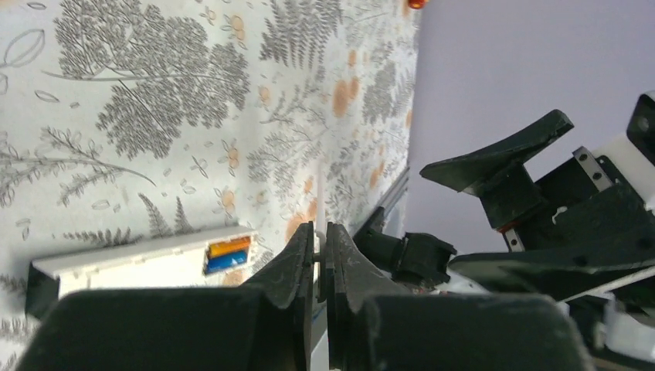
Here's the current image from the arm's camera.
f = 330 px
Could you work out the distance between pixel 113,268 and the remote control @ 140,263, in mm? approximately 15 millimeters
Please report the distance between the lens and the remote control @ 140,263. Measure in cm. approximately 18.2 centimeters
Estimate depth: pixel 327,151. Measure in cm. approximately 41.4 centimeters
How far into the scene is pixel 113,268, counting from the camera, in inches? approximately 6.6 inches
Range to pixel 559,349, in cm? approximately 3.0 centimeters
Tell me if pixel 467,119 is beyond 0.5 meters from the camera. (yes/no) yes
